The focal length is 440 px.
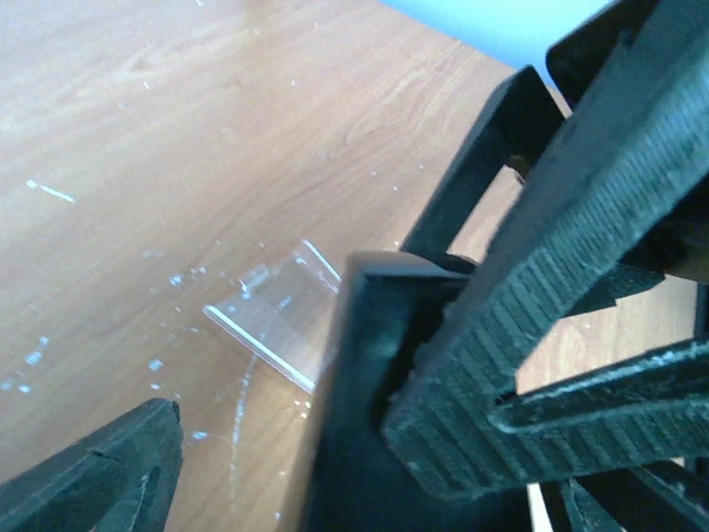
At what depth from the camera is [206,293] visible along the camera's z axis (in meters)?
0.265

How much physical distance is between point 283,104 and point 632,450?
395 millimetres

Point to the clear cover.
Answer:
[271, 321]

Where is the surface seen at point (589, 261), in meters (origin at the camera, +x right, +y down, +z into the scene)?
(0.027, -0.001, 0.049)

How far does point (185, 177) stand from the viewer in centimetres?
31.9

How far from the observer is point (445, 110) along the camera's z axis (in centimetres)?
44.8

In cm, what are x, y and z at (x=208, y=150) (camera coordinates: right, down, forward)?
(-11.2, -9.2, 34.1)

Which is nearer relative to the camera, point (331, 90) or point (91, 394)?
point (91, 394)

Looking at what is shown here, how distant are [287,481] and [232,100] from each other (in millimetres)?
316

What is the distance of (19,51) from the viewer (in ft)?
1.198

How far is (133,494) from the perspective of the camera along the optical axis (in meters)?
0.080

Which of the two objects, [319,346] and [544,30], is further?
[544,30]

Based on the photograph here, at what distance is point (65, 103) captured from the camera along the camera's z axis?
1.115 feet

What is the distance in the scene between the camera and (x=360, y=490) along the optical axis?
0.219 feet

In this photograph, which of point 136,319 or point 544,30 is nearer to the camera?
point 136,319

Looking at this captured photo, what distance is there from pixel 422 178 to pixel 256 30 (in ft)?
0.860

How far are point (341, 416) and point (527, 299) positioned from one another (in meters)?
0.033

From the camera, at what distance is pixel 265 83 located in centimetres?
41.1
